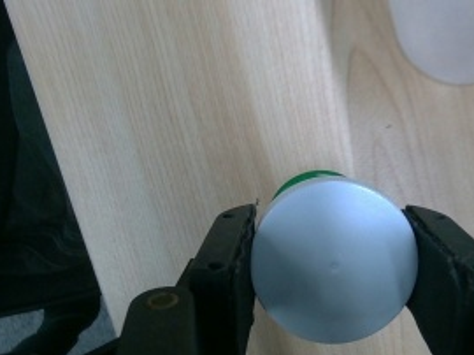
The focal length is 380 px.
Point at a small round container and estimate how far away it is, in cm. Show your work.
Pixel: (334, 269)
Endpoints: (261, 225), (407, 298)
Apparent size = sqrt((407 - 261)**2 + (298 - 225)**2) = 163 px
Actual size ~ 3.7 cm
Distance from the camera = focal length * actual size / apparent size = 380 * 3.7 / 163 = 8.6 cm
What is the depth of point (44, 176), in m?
0.257
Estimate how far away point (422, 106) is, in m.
0.159
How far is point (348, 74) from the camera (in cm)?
15.7
